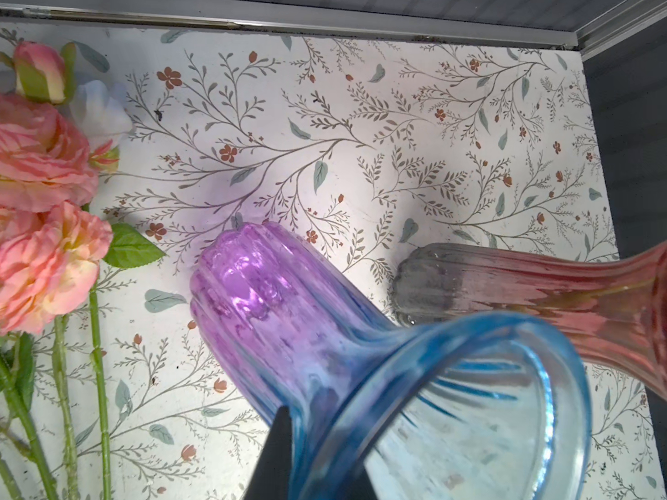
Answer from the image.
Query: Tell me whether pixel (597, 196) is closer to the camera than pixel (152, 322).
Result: No.
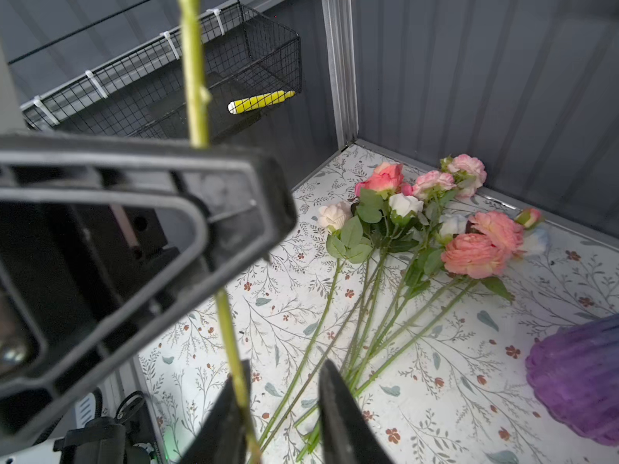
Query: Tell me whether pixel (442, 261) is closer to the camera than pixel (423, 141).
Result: Yes.
